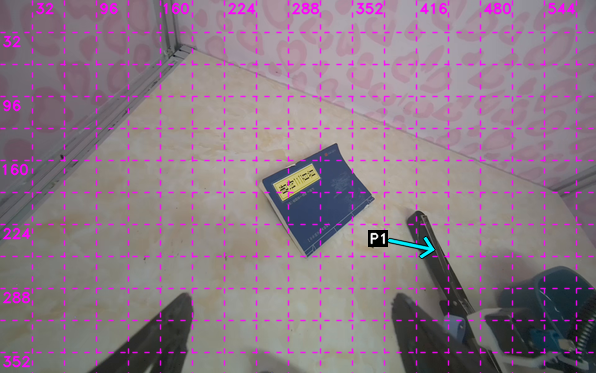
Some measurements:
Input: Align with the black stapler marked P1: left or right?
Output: Right
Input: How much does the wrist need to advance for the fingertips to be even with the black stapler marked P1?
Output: 20.8 cm
